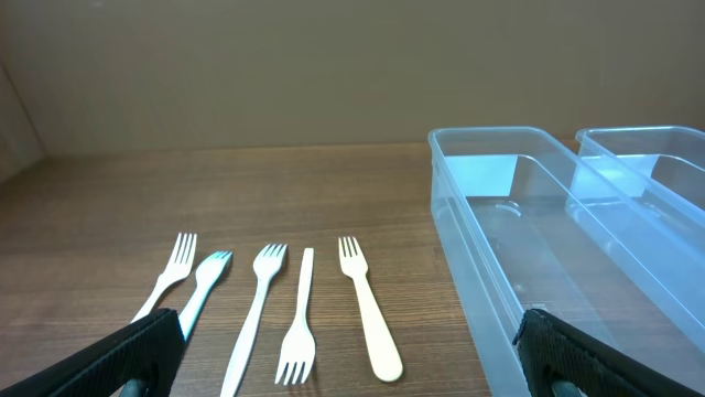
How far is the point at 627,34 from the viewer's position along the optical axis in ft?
1.766

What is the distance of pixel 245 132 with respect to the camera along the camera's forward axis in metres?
0.615

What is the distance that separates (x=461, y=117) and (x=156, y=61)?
19.56 inches

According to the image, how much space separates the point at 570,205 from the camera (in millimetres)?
367

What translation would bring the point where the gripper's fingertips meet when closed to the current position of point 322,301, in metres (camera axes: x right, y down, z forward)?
(-0.027, 0.059, 0.229)

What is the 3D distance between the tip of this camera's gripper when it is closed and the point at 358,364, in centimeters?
19.7

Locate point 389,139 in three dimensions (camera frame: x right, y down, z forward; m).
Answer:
(0.063, -0.105, 0.627)

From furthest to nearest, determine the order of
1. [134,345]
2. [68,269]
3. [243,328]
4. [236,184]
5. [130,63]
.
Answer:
1. [130,63]
2. [236,184]
3. [68,269]
4. [243,328]
5. [134,345]

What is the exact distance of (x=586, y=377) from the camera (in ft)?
0.226

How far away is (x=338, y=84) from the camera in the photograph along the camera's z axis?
574 mm

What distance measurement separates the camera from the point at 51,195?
503mm

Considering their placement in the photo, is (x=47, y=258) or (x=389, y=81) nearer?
(x=47, y=258)

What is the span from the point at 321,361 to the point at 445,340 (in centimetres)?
10.0

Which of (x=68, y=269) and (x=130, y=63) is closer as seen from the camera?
(x=68, y=269)

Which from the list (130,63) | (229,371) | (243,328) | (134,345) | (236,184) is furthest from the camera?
(130,63)

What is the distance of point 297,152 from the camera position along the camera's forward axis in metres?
0.600

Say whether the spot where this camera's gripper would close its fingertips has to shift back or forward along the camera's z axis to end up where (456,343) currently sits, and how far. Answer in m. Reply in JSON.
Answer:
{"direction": "forward", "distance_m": 0.188}

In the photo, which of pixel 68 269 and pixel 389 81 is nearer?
pixel 68 269

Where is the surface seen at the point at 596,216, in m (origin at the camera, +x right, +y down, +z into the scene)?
(0.228, 0.016, 0.333)

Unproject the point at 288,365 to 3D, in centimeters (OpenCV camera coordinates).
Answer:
(-5.0, 12.5, 26.9)

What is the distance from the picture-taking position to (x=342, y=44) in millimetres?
542

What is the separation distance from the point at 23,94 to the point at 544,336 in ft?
2.580

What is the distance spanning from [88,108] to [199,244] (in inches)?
15.22

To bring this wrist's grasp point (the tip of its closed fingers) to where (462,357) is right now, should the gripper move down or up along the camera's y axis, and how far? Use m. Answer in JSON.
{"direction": "down", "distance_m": 0.087}

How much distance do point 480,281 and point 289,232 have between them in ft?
0.785

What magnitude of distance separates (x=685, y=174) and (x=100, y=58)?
2.608 ft

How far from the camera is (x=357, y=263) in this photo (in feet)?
1.192
